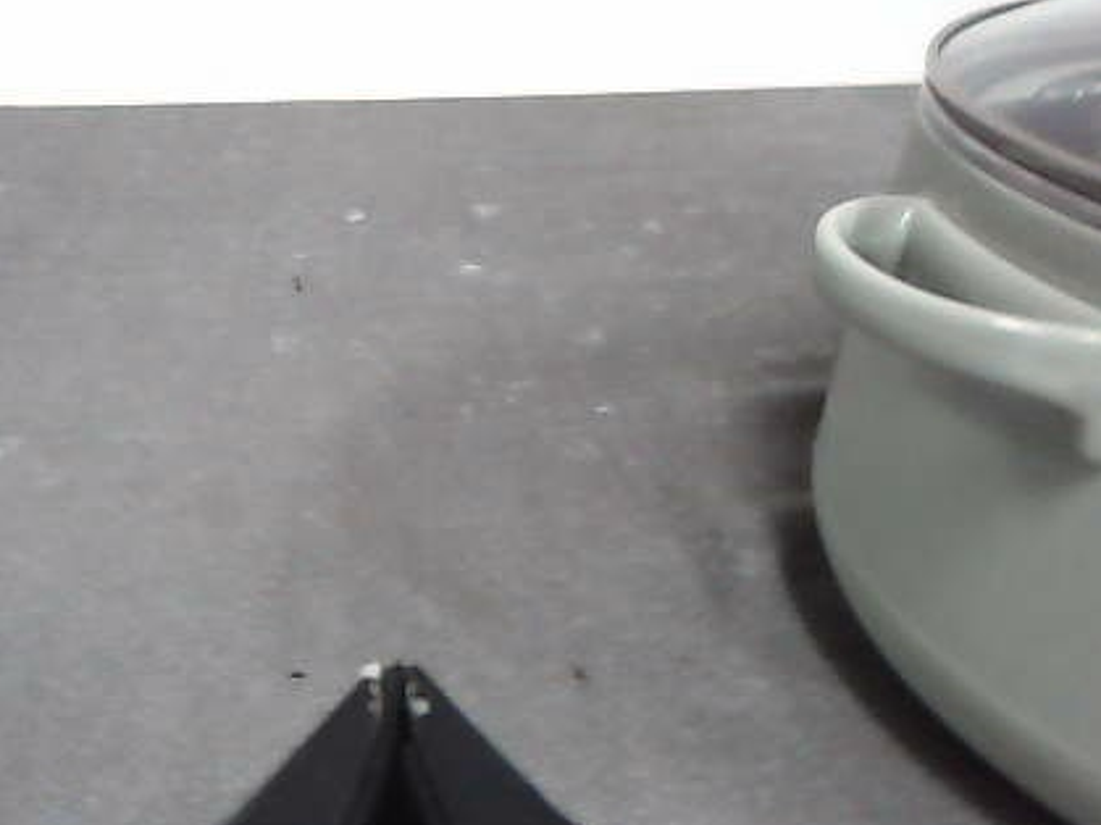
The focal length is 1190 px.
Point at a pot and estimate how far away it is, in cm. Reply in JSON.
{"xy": [1033, 518], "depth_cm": 22.9}
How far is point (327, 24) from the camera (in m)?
0.722
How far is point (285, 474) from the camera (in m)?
0.386
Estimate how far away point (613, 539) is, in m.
0.357
